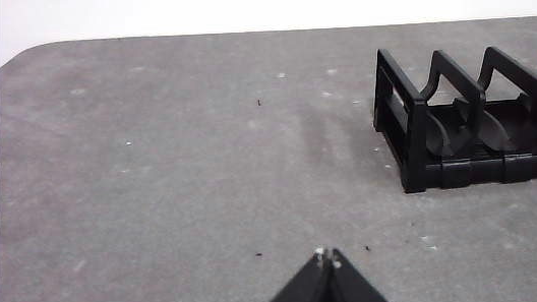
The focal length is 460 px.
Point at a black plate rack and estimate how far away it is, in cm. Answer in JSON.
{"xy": [464, 142], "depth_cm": 36.5}
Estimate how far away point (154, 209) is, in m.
0.346
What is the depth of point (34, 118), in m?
0.478
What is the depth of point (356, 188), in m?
0.370
